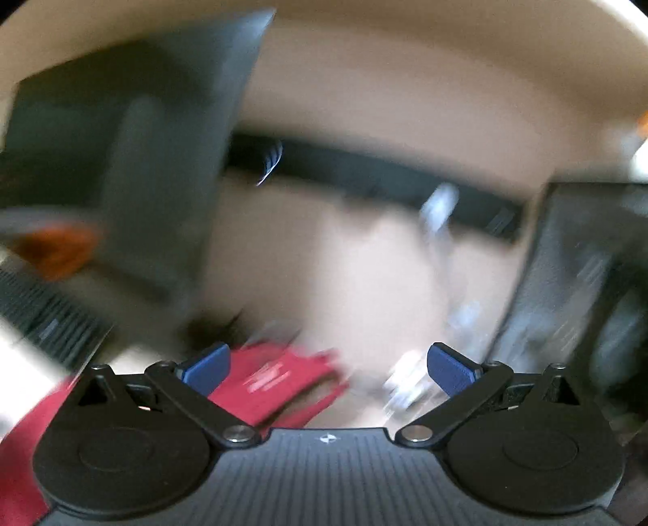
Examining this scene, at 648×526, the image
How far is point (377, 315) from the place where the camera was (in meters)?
0.472

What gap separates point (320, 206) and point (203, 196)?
20.3 centimetres

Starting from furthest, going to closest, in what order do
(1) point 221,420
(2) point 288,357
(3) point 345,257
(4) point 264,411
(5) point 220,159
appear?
(3) point 345,257 → (2) point 288,357 → (4) point 264,411 → (5) point 220,159 → (1) point 221,420

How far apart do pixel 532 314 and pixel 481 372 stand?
0.291 meters

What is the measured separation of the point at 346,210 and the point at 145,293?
295mm

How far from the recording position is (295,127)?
399 millimetres

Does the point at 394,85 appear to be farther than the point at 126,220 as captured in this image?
Yes

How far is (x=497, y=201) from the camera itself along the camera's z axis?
0.373 metres

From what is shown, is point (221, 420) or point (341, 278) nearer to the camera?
point (221, 420)

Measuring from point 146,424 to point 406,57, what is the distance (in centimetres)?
47.7

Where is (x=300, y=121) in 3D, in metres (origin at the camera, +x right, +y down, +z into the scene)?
(-0.044, -0.227, 0.396)

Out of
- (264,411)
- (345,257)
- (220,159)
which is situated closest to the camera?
(220,159)

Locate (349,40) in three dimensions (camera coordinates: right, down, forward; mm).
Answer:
(27, -351, 346)

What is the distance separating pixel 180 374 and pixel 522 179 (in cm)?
45.8

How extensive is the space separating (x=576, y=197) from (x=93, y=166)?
1.890 feet

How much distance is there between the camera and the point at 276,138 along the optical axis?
406 mm

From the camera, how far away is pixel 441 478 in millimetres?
44

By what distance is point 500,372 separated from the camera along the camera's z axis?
79 millimetres

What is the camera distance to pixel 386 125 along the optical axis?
0.377 metres

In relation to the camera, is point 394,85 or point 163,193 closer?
point 163,193

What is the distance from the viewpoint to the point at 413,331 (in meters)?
0.468

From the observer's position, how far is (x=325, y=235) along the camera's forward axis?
1.480 ft

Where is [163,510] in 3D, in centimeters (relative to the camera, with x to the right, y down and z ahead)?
(-2.8, 3.8, 3.3)
